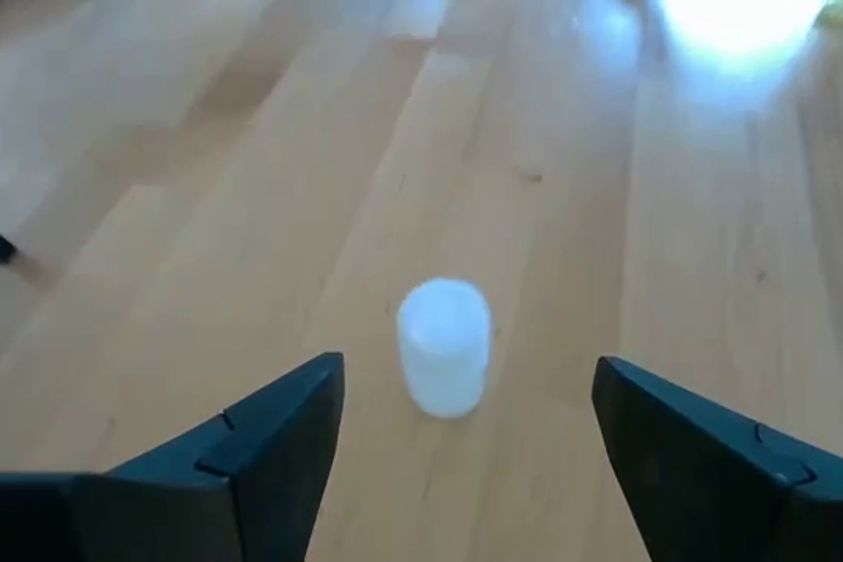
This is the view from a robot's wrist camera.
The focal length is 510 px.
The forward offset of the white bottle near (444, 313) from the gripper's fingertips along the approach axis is 62mm.
